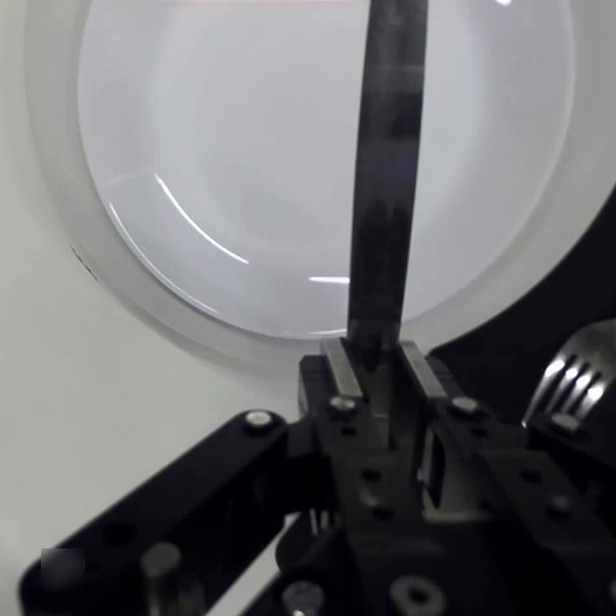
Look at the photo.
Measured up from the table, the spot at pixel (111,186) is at three centimetres.
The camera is twenty-eight centimetres above the table.
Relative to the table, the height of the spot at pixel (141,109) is two centimetres.
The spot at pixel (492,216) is two centimetres above the table.
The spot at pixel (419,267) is two centimetres above the table.
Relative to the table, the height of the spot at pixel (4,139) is zero centimetres.
